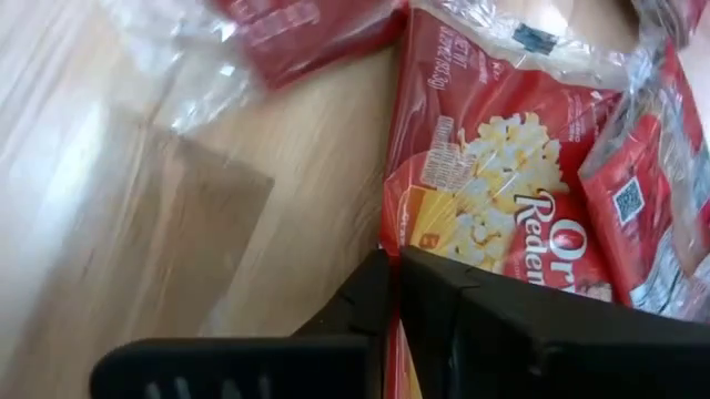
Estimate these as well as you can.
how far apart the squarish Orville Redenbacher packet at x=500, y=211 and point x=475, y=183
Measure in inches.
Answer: 0.5 inches
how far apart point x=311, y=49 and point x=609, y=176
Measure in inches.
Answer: 4.2 inches
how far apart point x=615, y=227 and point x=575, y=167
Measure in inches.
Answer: 1.0 inches
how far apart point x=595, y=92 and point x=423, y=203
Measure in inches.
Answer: 3.0 inches
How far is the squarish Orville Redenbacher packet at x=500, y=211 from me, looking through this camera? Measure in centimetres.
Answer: 11.6 centimetres
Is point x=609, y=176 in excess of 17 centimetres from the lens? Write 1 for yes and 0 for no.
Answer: 0
